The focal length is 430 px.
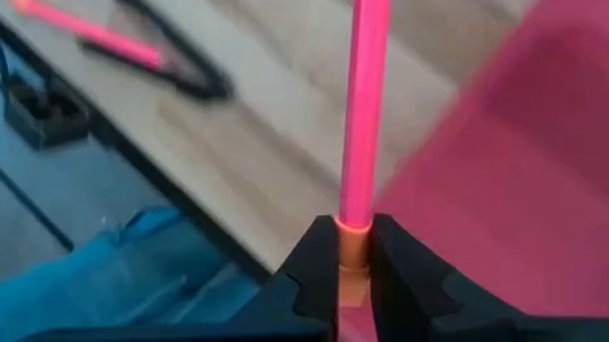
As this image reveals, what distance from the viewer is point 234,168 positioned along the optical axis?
1.022 feet

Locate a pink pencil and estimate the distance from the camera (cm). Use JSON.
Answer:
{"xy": [367, 67], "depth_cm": 8.8}

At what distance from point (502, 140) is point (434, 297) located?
0.180m

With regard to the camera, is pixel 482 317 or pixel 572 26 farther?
pixel 572 26

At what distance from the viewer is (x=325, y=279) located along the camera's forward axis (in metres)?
0.073

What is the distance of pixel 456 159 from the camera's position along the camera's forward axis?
9.31 inches

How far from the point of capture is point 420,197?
0.829 ft

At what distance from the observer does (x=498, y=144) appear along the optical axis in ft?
0.735

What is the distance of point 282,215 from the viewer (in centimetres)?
30.3

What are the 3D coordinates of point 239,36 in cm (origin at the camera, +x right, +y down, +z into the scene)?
(-4.1, -8.7, 27.8)

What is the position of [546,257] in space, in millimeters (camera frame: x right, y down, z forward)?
(131, 46, 229)

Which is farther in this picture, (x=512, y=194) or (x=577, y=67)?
(x=512, y=194)

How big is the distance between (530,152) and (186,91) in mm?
224

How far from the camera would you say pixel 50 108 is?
1.100 feet

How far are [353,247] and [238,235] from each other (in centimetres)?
23.9

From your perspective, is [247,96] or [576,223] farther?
[247,96]

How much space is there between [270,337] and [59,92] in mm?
376

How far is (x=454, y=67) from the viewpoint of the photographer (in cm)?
22.3
